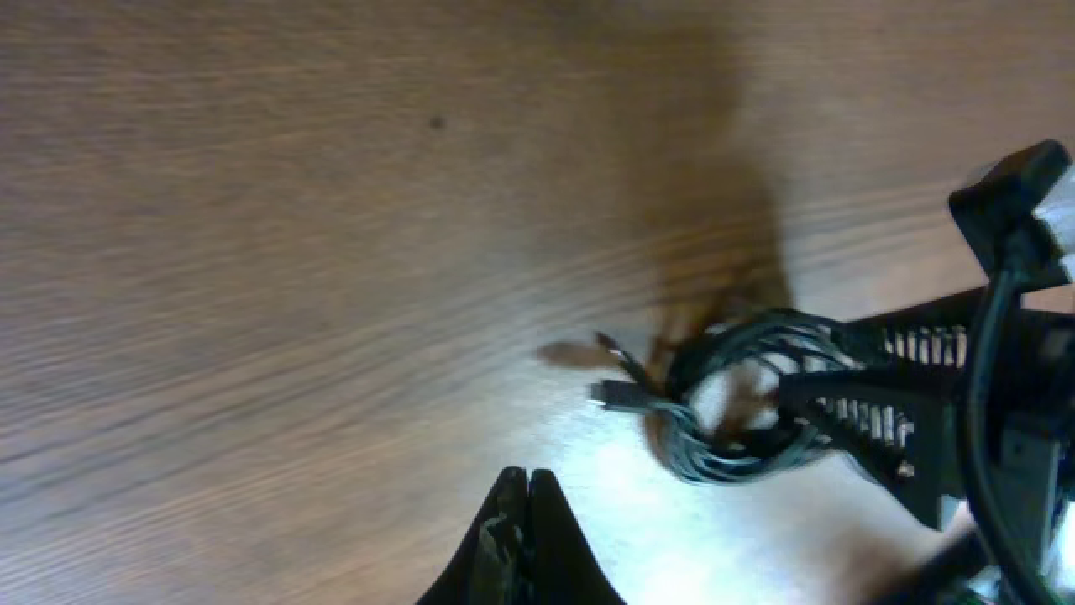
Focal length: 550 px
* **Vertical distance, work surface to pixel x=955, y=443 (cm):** 10.3
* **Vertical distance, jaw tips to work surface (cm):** 11.0
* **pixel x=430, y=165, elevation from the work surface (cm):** 0.0
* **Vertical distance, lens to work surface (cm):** 18.2
